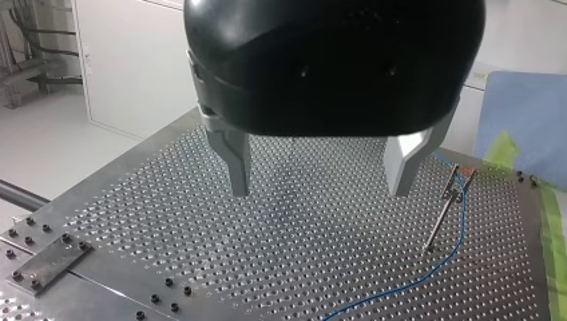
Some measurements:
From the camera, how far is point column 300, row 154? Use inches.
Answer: Approximately 35.3 inches
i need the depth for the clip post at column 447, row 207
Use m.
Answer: Approximately 0.660 metres
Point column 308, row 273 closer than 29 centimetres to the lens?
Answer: No
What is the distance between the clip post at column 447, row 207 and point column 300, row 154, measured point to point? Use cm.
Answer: Approximately 34.5 centimetres
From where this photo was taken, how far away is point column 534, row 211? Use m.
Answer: Approximately 0.850 metres
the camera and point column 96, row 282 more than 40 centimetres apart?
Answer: Yes
